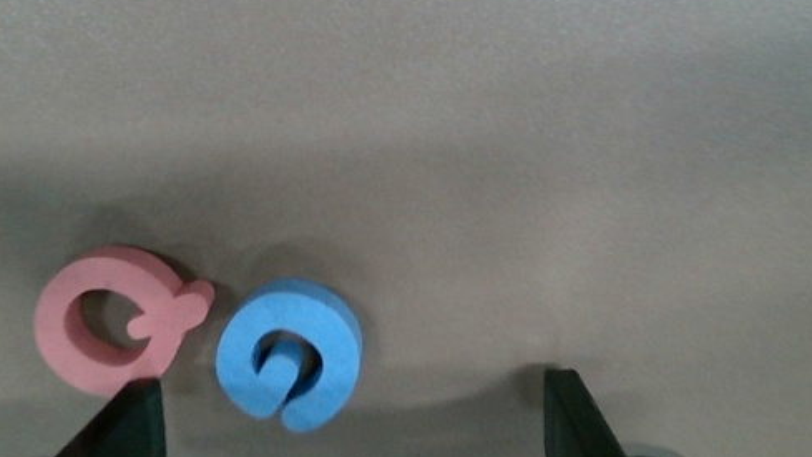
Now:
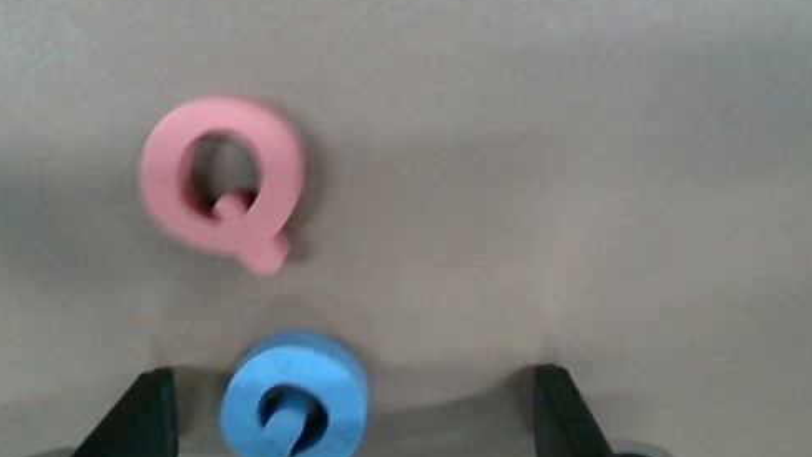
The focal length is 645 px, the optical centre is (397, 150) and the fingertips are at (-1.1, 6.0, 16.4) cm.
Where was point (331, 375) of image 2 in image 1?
[326, 321]
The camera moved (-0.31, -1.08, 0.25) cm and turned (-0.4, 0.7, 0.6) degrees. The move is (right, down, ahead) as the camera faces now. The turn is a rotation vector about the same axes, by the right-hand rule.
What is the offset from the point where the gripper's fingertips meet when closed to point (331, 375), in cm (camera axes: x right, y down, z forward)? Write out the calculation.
Same point in image 1: (326, 321)
Lens distortion: small
With the camera's turn undone = (326, 321) rotated by (0.4, -0.7, -0.6) degrees = (320, 317)
Shift in y = 317 - 375 = -58 px
Pixels from centre = 317 - 150 = 167 px
Depth = (focal length * move down - pixels from centre * move ahead) / shift = (645 * (-1.08) - 167 * 0.25) / (-58) = (-696.6 - 41.75) / (-58) = -738.35 / (-58) = 12.7 cm
Right of the camera = (x - centre x) * depth / focal length = (331 - 397) * 12.7 / 645 = -1.3 cm
Down from the camera = (y - centre y) * depth / focal length = (375 - 150) * 12.7 / 645 = 4.4 cm
Offset = (right, down, depth) - fingertips = (-1.3, 4.4, 12.7) - (-1.1, 6.0, 16.4) = (-0.2, -1.6, -3.7) cm
Would closing now pinch that exact spot? no
